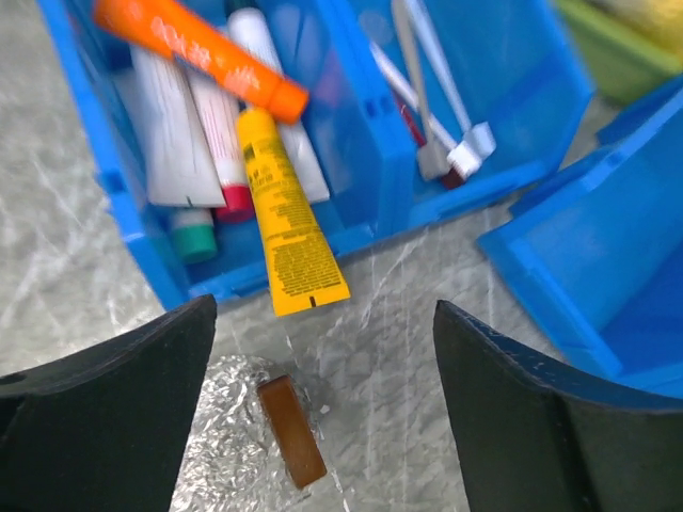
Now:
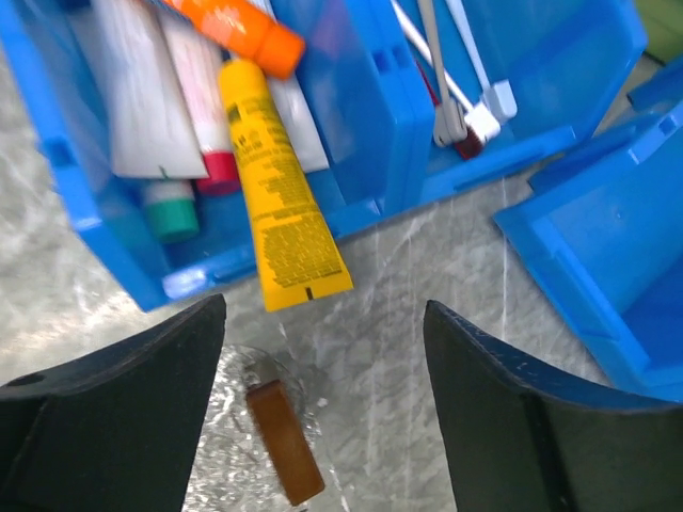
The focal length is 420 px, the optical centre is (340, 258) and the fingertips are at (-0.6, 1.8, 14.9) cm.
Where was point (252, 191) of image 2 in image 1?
[264, 216]
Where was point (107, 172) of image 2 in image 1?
[144, 200]
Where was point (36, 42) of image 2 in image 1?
[99, 98]
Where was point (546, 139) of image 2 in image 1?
[518, 172]
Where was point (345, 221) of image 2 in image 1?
[344, 242]
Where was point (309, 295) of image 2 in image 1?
[313, 303]
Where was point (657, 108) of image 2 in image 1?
[614, 143]
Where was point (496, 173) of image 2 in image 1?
[476, 201]
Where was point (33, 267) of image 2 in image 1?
[73, 284]
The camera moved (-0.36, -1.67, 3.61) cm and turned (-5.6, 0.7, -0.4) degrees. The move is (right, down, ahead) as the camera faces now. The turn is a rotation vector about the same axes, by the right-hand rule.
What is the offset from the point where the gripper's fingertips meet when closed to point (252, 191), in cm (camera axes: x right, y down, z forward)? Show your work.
Match in image 1: (264, 216)
Lens distortion: small
Without the rotation = (264, 216) rotated by (5.6, -0.7, 0.4) degrees = (258, 173)
Disparity in y = 173 - 191 = -18 px
Pixels from centre = 173 - 258 = -85 px
Depth = (focal length * move down - pixels from centre * move ahead) / disparity = (420 * (-1.67) - (-85) * 3.61) / (-18) = (-701.4 - (-306.85)) / (-18) = -394.55 / (-18) = 21.9 cm
Right of the camera = (x - centre x) * depth / focal length = (252 - 340) * 21.9 / 420 = -4.6 cm
Down from the camera = (y - centre y) * depth / focal length = (191 - 258) * 21.9 / 420 = -3.5 cm
Offset = (right, down, depth) - fingertips = (-4.6, -3.5, 21.9) - (-0.6, 1.8, 14.9) = (-4.0, -5.3, 7.0) cm
Between the fingers? no
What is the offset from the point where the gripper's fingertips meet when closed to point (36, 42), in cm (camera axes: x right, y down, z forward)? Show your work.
Match in image 1: (99, 98)
Lens distortion: small
Without the rotation = (99, 98) rotated by (5.6, -0.7, 0.4) degrees = (83, 46)
Disparity in x = 83 - 36 = 47 px
Pixels from centre = 83 - 340 = -257 px
Depth = (focal length * move right - pixels from centre * move ahead) / disparity = (420 * (-0.36) - (-257) * 3.61) / 47 = (-151.2 - (-927.77)) / 47 = 776.57 / 47 = 16.5 cm
Right of the camera ~ -12.1 cm
Down from the camera ~ -8.6 cm
Offset = (right, down, depth) - fingertips = (-12.1, -8.6, 16.5) - (-0.6, 1.8, 14.9) = (-11.5, -10.4, 1.6) cm
Between the fingers? no
